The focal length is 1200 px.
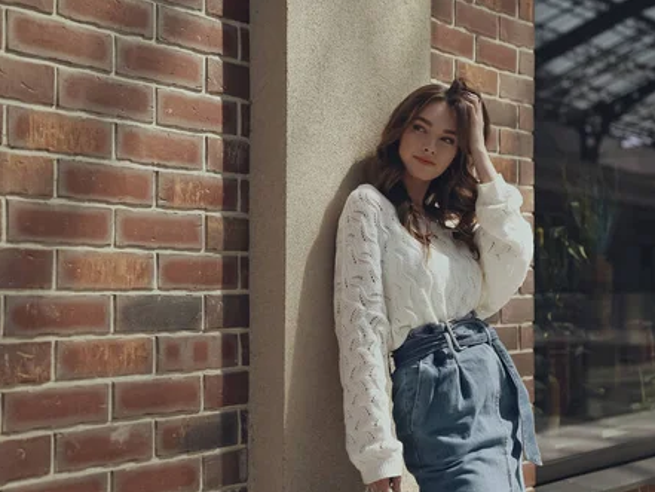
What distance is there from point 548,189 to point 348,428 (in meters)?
2.03

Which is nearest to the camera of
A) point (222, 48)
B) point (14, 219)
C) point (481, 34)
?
point (14, 219)

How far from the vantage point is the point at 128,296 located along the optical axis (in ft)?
8.82

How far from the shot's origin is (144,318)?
273 cm

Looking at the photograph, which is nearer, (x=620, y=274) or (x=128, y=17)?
(x=128, y=17)

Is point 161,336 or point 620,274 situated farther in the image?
point 620,274

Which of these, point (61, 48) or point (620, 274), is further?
point (620, 274)

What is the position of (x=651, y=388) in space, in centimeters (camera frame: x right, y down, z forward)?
(148, 65, 543)

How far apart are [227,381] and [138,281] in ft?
1.35

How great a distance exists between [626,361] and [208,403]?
9.26ft

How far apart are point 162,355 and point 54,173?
0.52m

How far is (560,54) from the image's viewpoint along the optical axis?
481cm

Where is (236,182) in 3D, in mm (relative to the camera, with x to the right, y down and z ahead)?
(-228, -161, 3023)

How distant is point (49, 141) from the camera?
2.50m

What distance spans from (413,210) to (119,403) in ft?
3.22

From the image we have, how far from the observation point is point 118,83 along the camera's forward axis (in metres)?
2.68

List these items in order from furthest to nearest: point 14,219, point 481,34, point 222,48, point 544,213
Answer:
point 544,213 > point 481,34 > point 222,48 > point 14,219

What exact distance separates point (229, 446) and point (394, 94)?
1108 millimetres

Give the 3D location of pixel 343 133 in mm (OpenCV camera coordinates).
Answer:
(44, -304, 3229)

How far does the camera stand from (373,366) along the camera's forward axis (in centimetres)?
296

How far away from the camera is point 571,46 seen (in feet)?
16.0

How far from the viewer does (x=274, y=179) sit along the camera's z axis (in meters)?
3.02

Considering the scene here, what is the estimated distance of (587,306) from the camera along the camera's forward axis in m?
4.93
